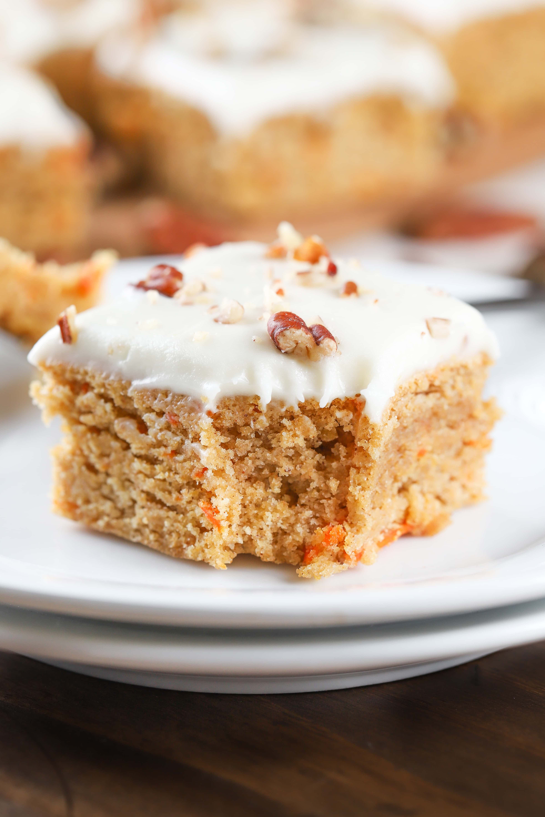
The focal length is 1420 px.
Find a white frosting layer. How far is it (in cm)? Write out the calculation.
Position in the image: (248, 343)
Edge pixels: (32, 350), (489, 330)
Span in the image = √((489 - 32)² + (350 - 330)²) = 457 px
Real span ≈ 6.9 cm
Depth = focal length × real span / span in the image = 1420 × 6.9 / 457 = 21.4 cm
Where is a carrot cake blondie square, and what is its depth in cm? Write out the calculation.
Position in the image: (268, 406)
Edge pixels: (46, 409), (493, 406)
Span in the image = √((493 - 46)² + (409 - 406)²) = 447 px
Real span ≈ 6.8 cm
Depth = focal length × real span / span in the image = 1420 × 6.8 / 447 = 21.6 cm
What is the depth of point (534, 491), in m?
0.23
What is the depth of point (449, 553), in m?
0.21
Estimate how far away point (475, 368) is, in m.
0.23
